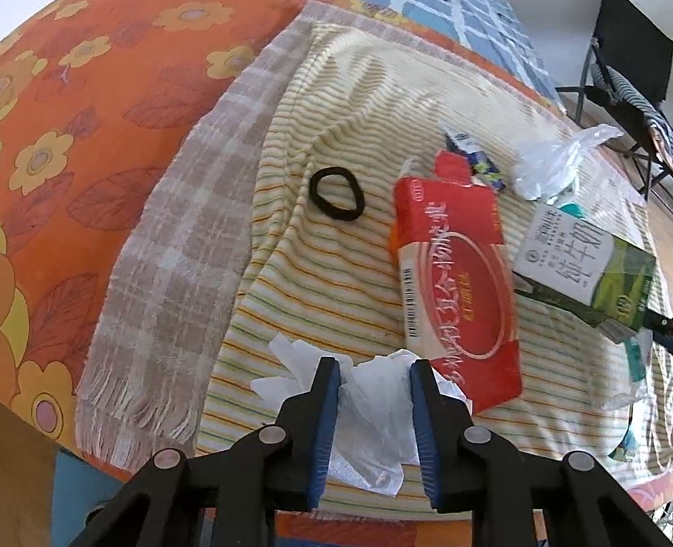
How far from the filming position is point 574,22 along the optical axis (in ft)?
3.562

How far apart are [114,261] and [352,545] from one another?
0.217 meters

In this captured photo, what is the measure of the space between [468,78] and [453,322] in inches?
14.00

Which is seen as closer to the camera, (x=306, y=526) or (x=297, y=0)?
(x=306, y=526)

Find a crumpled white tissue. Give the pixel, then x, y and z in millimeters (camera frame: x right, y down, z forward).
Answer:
(371, 426), at (12, 56, 118)

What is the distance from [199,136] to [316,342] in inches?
6.62

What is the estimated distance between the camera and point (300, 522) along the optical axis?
0.151 meters

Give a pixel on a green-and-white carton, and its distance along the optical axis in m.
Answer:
(583, 263), 0.196 m

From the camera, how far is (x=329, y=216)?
0.221 m

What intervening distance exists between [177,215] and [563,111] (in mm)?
699

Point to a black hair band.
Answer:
(337,194)

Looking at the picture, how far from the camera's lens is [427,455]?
0.079 metres

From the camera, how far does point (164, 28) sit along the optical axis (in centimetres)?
29.7

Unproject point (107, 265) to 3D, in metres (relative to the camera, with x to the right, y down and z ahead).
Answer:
(-0.142, -0.006, 0.182)

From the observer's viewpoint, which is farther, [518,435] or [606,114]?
[606,114]

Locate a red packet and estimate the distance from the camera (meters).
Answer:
[456, 286], 0.178 meters

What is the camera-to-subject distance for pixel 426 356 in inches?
6.59

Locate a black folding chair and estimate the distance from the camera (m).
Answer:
[630,60], 0.900 m

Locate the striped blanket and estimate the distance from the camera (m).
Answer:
(337,275), 0.207 m

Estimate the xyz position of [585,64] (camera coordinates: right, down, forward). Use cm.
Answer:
(98.5, -87.4, 95.1)

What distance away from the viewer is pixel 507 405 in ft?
0.671

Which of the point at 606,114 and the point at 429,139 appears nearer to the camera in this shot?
the point at 429,139

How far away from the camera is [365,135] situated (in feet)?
0.871
